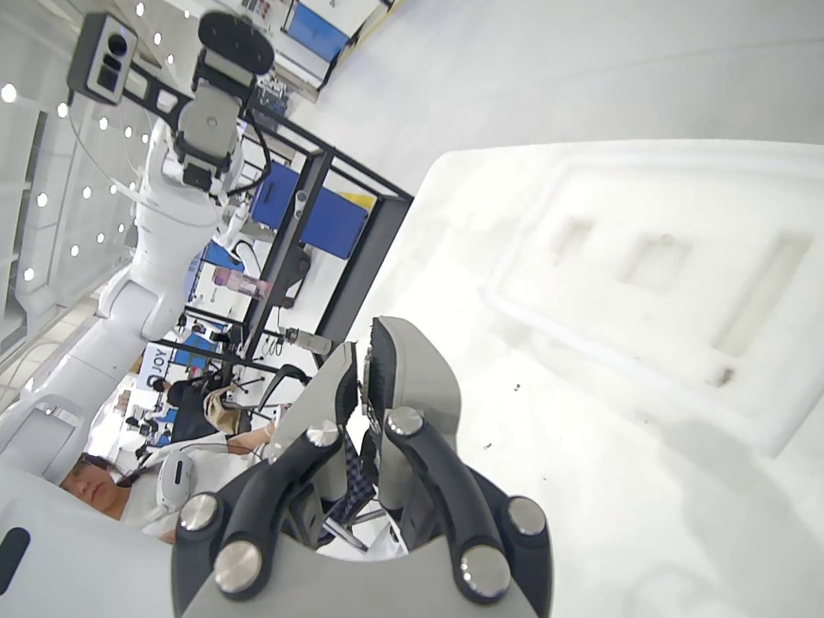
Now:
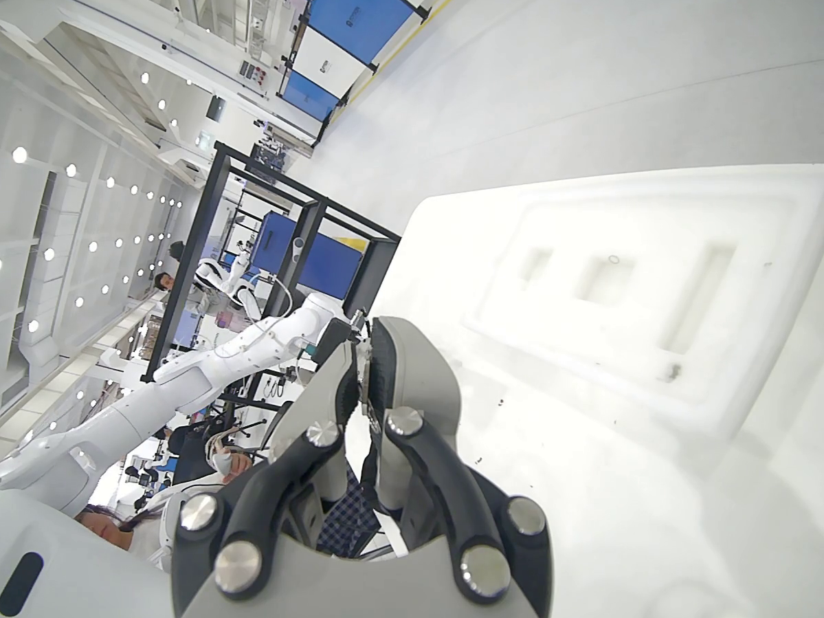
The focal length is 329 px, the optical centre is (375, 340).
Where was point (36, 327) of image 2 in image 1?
[32, 275]
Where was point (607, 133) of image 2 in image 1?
[642, 93]
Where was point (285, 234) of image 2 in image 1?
[287, 187]
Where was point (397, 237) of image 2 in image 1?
[409, 196]
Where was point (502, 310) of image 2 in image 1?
[528, 287]
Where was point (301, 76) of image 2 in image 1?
[308, 10]
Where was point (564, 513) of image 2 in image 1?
[580, 511]
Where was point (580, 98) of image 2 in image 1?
[616, 51]
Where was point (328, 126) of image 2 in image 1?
[335, 68]
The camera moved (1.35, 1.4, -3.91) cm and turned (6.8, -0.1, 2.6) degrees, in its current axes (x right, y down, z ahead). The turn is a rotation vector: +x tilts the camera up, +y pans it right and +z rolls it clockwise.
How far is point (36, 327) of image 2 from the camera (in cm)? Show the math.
Same point in image 1: (32, 275)
Lens distortion: too large to triangulate
Depth by eye ≈ 475.7 cm
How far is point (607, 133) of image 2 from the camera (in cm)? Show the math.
Same point in image 1: (642, 93)
Lens distortion: too large to triangulate
Depth by eye ≈ 112.7 cm
